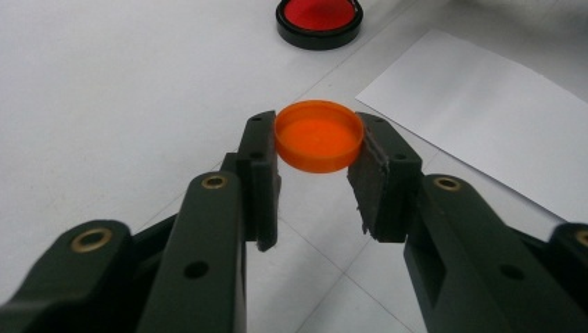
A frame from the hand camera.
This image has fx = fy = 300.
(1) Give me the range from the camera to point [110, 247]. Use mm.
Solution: 57
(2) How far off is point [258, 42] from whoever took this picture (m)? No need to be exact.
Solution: 0.24
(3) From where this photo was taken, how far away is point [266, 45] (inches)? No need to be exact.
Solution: 9
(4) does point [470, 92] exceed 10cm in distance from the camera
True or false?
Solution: True.
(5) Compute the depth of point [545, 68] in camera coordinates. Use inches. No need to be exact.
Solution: 8
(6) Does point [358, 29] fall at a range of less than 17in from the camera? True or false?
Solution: True.
